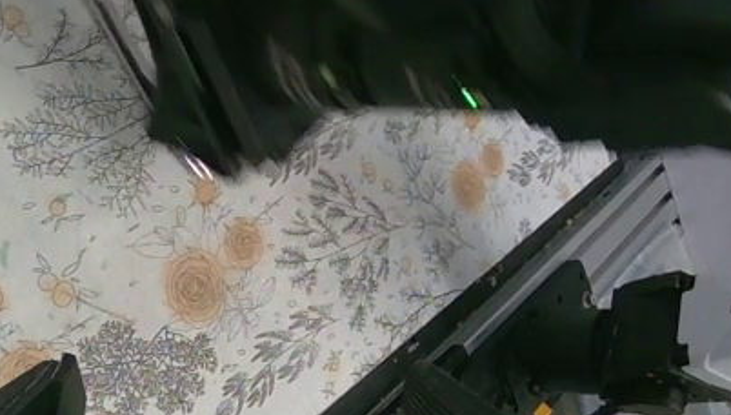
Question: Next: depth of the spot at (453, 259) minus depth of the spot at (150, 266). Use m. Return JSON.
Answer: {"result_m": 0.187}

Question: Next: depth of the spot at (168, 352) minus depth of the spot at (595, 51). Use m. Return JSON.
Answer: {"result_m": 0.159}

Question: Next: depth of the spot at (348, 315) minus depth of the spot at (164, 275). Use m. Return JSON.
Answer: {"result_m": 0.095}

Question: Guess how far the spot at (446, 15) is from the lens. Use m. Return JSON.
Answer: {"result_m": 0.247}

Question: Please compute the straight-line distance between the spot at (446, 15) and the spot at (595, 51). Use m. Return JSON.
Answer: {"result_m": 0.044}

